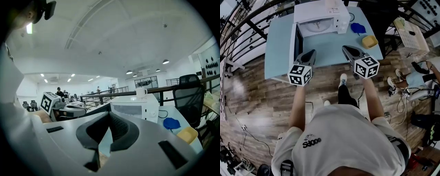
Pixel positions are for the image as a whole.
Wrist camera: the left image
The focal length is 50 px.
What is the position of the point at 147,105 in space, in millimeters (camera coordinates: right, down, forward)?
(283, 144, 328)

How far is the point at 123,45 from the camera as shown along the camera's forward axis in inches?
92.85

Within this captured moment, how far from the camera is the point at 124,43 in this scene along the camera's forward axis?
2.27 metres

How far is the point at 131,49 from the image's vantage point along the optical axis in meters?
2.69

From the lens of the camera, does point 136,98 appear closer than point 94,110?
No

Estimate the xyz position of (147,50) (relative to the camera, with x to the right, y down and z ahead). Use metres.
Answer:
(2.435, -2.327, 2.600)

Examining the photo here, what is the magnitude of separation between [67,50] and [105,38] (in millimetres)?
1971

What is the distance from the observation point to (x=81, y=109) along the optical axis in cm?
17.6

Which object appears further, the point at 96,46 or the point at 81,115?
the point at 96,46

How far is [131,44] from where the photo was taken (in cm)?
231.8

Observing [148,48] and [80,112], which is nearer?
[80,112]

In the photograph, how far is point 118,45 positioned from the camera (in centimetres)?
235.9

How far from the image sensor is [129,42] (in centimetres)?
214.3

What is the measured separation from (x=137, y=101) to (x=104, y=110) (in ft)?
1.00

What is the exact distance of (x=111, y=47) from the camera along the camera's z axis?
2.48 meters

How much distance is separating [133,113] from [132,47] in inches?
133.74

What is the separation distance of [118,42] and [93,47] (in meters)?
1.34
